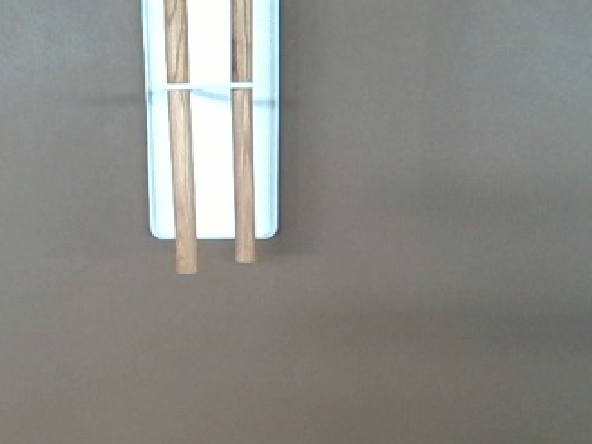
Pixel 49,57 is at a depth of 56.0 cm.
The Euclidean distance from pixel 51,307 to pixel 460,348 measures 35.9 cm.
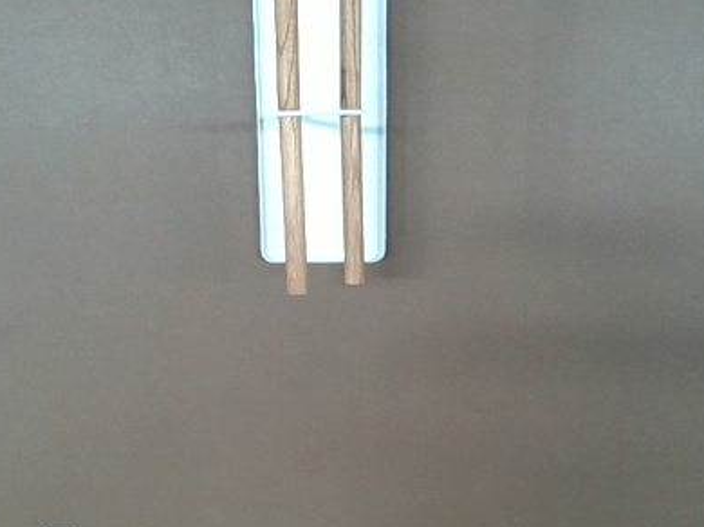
Pixel 114,228 is at a depth of 60.2 cm.
The Euclidean distance from pixel 537,78 to pixel 91,255 measures 40.4 cm.
